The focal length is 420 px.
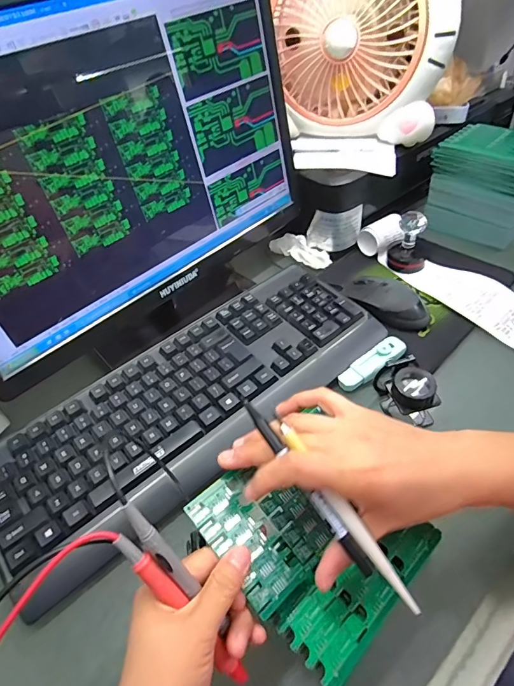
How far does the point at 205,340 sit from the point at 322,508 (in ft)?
0.848

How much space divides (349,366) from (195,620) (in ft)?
0.969

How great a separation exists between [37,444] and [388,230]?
0.520 m

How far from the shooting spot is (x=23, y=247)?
15.01 inches

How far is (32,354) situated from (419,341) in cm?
42.3

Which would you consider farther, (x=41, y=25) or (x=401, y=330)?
(x=401, y=330)

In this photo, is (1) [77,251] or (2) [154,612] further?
(1) [77,251]

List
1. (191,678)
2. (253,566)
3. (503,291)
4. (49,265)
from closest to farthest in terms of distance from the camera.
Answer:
(191,678) → (253,566) → (49,265) → (503,291)

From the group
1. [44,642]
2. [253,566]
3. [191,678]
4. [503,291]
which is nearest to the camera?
[191,678]

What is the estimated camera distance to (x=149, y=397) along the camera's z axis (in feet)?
1.420

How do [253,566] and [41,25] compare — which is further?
[41,25]

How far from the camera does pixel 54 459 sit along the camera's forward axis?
392mm

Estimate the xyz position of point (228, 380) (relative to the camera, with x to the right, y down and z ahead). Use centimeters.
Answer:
(-3.0, 4.0, 44.6)

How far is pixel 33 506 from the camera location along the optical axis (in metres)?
0.367

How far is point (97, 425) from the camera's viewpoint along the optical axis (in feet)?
1.357

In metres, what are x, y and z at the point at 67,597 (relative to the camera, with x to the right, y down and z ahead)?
(-0.154, 0.207, 0.345)

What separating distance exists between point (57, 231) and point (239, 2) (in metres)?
0.306

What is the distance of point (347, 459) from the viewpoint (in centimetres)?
26.2

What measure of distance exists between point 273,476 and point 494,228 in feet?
1.742

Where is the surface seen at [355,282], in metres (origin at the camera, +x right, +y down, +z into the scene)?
(0.129, -0.079, 0.557)

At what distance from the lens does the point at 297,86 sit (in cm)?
60.8

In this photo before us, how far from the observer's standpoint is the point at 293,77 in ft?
2.000

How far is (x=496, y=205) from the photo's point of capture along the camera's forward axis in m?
0.585
